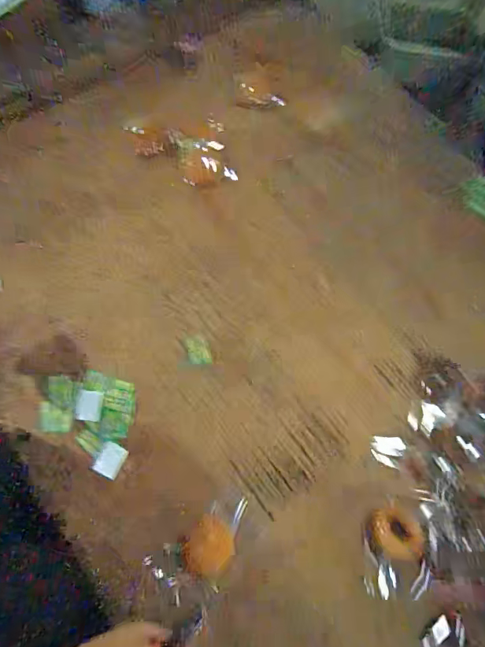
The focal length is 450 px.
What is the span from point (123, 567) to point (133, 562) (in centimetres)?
1.7

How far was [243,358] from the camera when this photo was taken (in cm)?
82.9

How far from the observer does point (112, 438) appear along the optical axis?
30.27 inches

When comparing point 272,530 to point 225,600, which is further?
point 272,530

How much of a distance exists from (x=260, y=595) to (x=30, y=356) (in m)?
0.53

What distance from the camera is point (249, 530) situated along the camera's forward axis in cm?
73.9

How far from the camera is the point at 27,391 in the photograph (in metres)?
0.75

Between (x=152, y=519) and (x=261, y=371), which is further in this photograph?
(x=261, y=371)

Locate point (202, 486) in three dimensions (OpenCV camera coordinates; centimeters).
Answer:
(-6.8, 27.6, 76.8)

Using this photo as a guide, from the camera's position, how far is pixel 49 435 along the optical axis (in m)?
0.75

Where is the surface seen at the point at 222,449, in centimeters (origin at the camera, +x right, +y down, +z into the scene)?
(-3.5, 22.2, 79.3)

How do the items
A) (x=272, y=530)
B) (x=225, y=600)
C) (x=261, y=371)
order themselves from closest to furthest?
(x=225, y=600), (x=272, y=530), (x=261, y=371)

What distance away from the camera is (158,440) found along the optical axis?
795 mm

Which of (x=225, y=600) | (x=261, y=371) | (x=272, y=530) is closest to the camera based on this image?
(x=225, y=600)

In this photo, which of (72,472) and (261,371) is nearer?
(72,472)

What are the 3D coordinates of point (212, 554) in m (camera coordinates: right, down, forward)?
(-0.048, 0.366, 0.717)

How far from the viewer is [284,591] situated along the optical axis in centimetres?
69.0

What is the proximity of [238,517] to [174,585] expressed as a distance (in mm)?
140

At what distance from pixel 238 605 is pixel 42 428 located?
1.354ft

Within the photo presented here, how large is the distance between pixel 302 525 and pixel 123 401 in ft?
1.20

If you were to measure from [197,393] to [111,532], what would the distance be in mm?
261

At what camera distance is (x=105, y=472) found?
747 millimetres

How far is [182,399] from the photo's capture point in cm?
80.8
